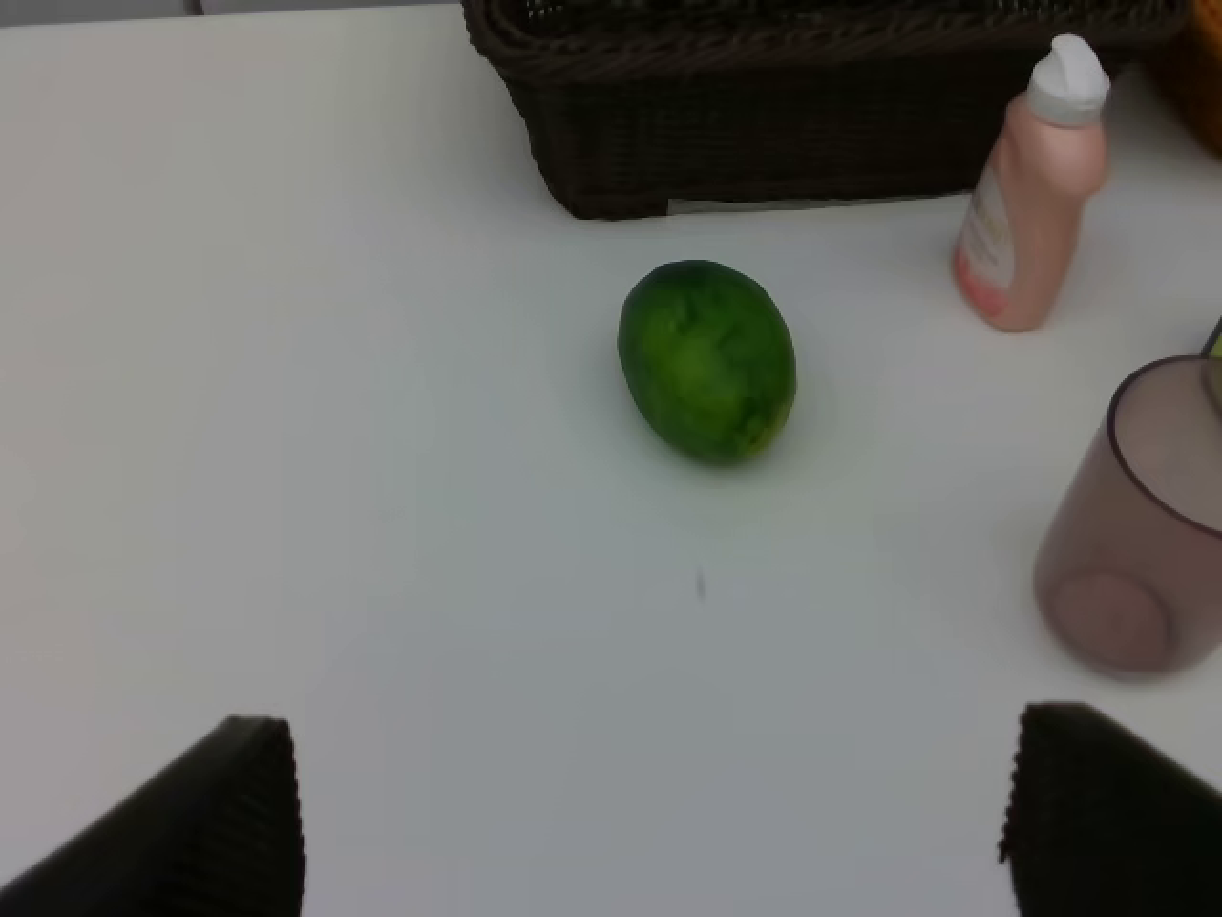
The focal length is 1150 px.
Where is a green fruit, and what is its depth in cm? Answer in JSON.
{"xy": [707, 348], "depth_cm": 42.2}
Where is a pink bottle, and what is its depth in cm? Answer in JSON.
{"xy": [1045, 167], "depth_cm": 42.8}
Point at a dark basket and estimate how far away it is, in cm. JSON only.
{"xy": [655, 104], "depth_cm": 47.5}
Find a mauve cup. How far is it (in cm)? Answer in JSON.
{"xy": [1131, 554], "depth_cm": 34.7}
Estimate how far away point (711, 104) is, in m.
0.48
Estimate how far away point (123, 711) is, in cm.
38.8
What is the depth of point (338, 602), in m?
0.41
